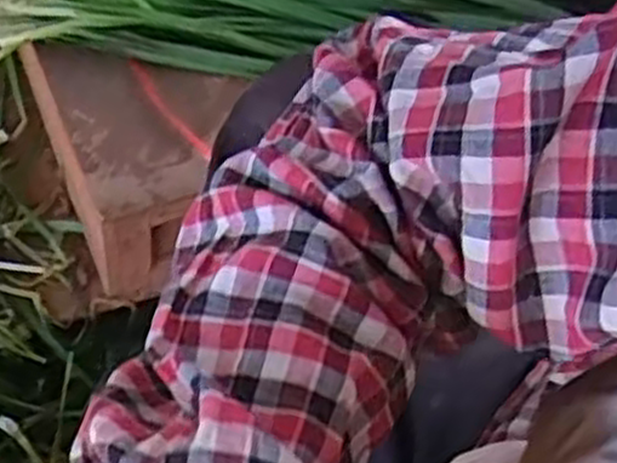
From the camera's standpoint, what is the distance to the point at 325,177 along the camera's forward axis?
30.1cm

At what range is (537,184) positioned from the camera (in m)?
0.28

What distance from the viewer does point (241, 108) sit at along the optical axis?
20.25 inches

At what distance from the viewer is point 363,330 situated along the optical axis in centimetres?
28.9

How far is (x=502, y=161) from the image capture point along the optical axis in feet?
0.88

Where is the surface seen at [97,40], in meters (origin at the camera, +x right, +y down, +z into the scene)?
(-0.155, -0.139, 0.637)

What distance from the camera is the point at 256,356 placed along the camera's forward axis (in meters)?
0.27

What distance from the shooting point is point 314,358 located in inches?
10.73

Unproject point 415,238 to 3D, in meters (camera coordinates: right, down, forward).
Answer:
(0.034, 0.002, 0.305)

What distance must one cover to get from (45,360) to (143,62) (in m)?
0.24

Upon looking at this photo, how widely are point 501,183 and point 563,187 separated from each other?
0.02m

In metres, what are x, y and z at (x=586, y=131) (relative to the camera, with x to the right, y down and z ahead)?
(0.079, -0.029, 0.277)

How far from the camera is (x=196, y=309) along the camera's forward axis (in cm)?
29.0

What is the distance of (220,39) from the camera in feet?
2.12
